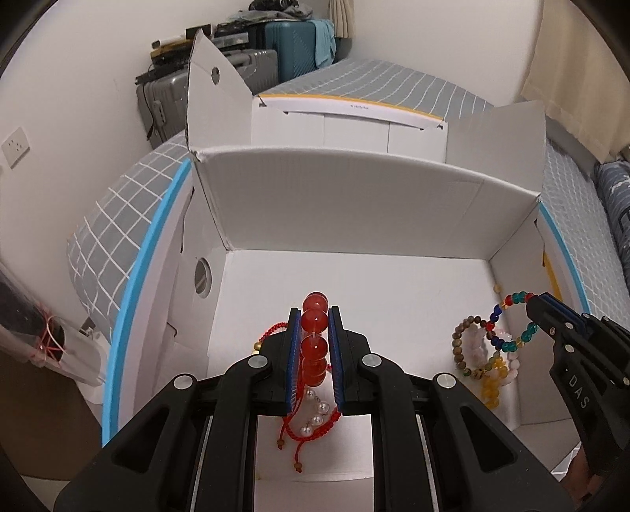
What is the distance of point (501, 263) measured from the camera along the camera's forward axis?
233mm

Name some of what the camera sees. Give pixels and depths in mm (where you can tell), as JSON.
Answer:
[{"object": "open white box", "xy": [354, 205], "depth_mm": 195}, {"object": "brown bead bracelet", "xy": [458, 343]}, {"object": "red bead bracelet", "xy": [314, 339]}]

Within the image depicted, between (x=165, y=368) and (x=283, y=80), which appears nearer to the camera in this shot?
(x=165, y=368)

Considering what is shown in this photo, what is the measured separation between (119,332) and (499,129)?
418mm

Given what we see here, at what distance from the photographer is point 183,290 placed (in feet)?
0.488

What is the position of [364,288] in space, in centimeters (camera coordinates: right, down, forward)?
(5.0, 2.9, 23.1)

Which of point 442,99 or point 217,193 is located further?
point 442,99

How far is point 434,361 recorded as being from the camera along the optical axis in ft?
0.627

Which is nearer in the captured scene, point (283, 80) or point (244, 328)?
point (244, 328)

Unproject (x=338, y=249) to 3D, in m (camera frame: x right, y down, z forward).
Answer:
(0.025, -0.009, 0.246)

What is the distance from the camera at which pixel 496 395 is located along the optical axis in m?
0.161

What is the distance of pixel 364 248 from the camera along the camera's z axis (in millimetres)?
246

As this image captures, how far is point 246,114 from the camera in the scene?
30.1cm

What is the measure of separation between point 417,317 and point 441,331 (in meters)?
0.031

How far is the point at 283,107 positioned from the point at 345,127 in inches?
4.10

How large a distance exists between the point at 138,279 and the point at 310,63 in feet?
3.414

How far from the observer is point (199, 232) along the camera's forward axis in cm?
17.4

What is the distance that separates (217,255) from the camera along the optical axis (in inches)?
8.65
